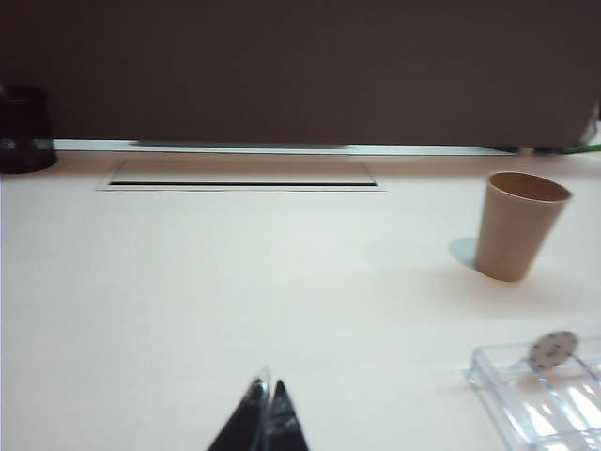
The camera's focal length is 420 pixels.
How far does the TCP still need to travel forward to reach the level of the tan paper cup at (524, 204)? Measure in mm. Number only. 275
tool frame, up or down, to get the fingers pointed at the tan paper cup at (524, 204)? down
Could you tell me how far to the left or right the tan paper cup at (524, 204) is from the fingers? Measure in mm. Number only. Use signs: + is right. 196
